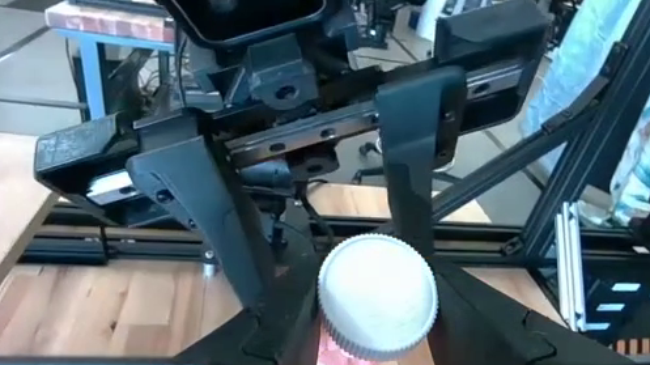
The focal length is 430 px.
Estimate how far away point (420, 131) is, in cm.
16.2
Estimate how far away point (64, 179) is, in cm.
16.1
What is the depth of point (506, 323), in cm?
6.9
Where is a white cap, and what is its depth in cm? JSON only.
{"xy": [377, 284], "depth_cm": 9.2}
